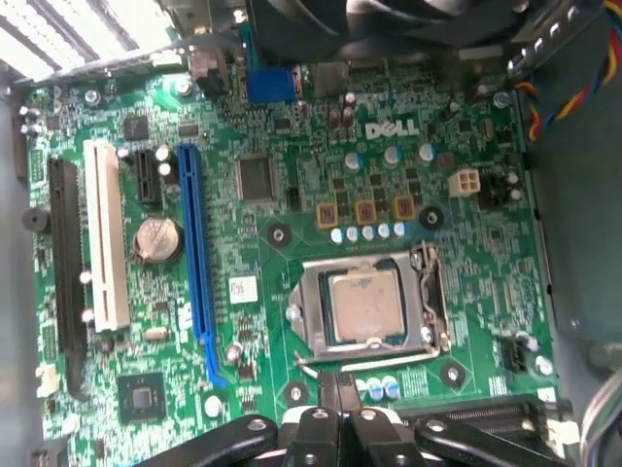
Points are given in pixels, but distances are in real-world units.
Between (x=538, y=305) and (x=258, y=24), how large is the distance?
173mm

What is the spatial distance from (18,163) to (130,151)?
59 mm

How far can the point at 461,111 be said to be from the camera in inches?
7.48

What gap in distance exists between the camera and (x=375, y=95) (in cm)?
19.1

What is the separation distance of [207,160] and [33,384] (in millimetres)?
133

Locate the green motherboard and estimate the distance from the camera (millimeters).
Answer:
[262, 321], 182 millimeters

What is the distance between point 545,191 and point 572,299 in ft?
0.17

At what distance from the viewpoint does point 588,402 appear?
0.609 ft

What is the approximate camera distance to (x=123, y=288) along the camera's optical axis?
0.18 meters

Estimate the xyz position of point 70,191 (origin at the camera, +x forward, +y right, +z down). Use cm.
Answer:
(17.8, -11.2, -2.2)

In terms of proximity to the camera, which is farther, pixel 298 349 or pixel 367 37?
pixel 298 349

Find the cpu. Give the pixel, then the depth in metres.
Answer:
[362, 304], 0.177 metres

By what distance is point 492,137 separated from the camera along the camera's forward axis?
18.9 centimetres

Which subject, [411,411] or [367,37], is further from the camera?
[411,411]

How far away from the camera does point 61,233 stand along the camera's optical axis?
17.4cm

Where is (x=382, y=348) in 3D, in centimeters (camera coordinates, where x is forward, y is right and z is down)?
(17.7, 3.3, 5.1)

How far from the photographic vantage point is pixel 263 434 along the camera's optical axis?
9.6cm

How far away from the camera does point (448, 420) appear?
4.01 inches

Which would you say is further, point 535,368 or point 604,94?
point 535,368
